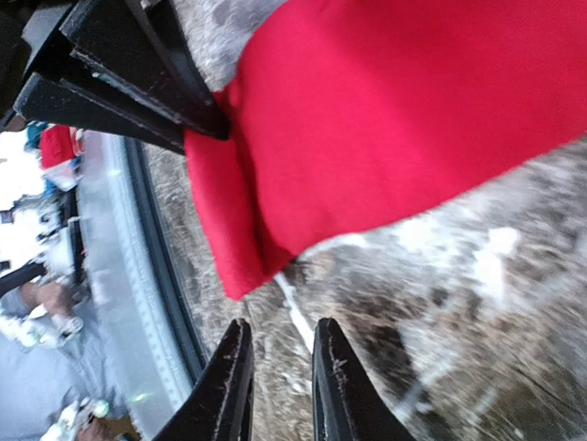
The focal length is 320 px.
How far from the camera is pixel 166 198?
0.655 feet

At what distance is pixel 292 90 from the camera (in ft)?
0.309

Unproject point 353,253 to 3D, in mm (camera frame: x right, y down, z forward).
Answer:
(18, 10, 95)

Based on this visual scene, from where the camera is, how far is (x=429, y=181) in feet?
0.236

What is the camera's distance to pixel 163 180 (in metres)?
0.201

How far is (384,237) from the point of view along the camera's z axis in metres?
0.087

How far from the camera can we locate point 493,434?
0.206 ft

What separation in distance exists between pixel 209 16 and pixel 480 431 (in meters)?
0.206

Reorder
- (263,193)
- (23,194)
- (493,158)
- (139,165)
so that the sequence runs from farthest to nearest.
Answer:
(23,194)
(139,165)
(263,193)
(493,158)

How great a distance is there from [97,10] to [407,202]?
9.2cm

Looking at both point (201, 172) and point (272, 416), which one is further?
point (272, 416)

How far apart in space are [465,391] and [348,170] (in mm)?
69

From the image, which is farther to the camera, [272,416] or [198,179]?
[272,416]

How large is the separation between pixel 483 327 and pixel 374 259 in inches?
1.43

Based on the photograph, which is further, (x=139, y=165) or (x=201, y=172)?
(x=139, y=165)

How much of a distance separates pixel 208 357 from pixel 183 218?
87mm

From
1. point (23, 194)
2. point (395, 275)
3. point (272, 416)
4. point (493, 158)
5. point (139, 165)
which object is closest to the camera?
point (493, 158)

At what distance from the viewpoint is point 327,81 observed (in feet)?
0.277

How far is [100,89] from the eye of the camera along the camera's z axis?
0.270 ft

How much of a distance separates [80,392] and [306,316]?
2.995 ft

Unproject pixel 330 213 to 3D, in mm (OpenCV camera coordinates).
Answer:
(11, -2, 94)

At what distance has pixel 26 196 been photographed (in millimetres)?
2179

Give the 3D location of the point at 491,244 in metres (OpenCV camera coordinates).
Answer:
(0.046, 0.006, 0.065)
